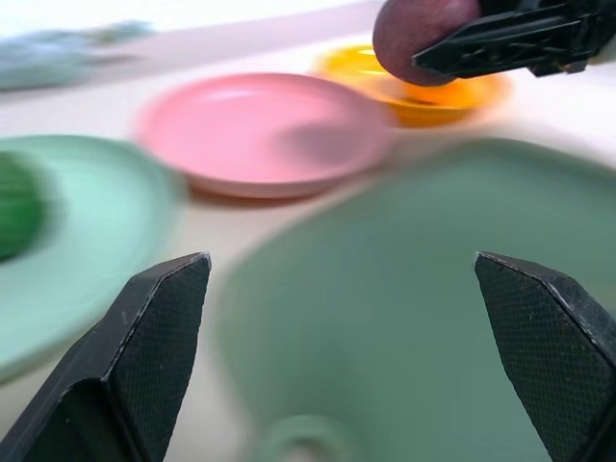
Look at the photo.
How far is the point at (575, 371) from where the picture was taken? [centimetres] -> 6.4 cm.
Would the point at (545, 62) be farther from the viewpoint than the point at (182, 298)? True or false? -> True.
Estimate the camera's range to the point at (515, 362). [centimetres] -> 8.3 cm.
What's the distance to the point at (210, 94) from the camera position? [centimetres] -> 36.1 cm.
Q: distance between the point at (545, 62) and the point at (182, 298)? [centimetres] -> 23.2 cm.
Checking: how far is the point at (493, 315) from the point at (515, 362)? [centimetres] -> 1.3 cm.
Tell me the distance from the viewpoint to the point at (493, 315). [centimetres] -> 9.3 cm.
